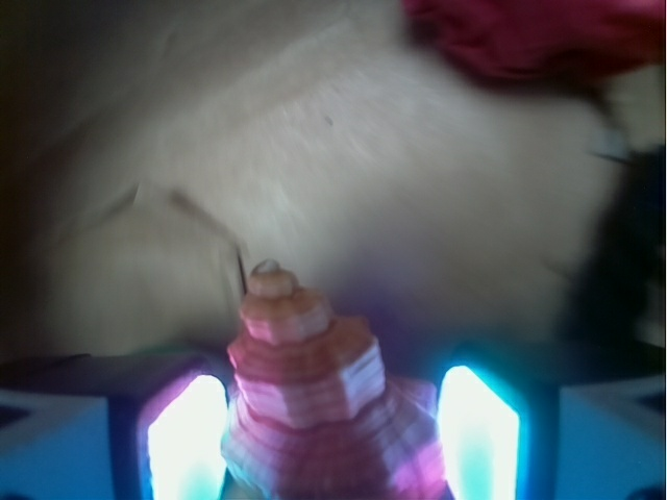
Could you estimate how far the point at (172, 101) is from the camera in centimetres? 9
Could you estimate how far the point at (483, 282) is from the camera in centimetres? 9
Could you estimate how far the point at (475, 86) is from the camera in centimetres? 8
